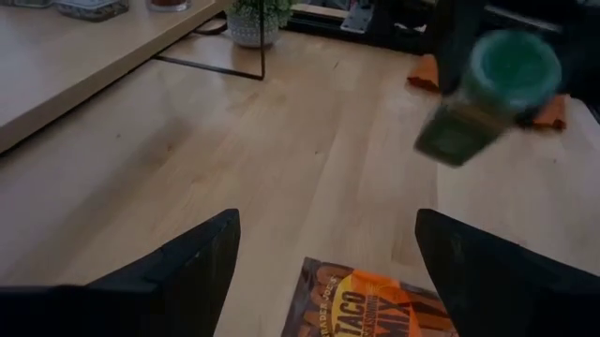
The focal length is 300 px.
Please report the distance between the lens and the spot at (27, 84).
180 mm
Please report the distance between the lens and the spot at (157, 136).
373 mm
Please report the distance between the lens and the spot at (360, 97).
468 mm
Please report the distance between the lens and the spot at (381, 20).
629 mm
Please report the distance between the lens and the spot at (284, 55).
553 mm
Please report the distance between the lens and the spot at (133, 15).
264 mm
